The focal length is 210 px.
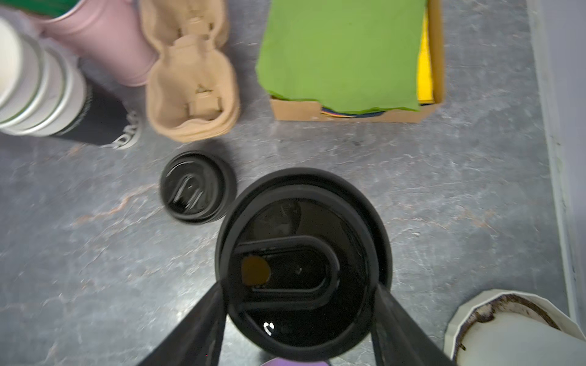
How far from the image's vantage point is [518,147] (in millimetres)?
287

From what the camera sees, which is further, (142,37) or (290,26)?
(142,37)

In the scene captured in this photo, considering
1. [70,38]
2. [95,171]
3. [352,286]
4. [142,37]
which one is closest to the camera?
[352,286]

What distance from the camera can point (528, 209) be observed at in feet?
0.91

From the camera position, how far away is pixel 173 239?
11.35 inches

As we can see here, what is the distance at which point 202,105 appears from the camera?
291 millimetres

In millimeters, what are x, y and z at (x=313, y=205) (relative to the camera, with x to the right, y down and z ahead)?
(8, 12, 94)

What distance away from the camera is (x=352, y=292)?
88mm

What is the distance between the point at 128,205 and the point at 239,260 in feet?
0.98

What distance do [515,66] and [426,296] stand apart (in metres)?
0.34

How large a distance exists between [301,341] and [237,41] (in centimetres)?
36.6

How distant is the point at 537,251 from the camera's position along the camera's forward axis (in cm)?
26.9

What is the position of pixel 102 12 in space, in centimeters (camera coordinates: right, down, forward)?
(-21.5, -16.9, 22.7)

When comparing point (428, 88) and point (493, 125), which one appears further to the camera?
point (493, 125)

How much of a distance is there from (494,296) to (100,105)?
0.52m

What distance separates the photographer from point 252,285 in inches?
3.68

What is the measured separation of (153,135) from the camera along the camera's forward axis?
0.31m

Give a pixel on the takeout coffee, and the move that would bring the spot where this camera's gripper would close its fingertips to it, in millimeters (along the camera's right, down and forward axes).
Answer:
(301,263), offset (3, -13, -1)
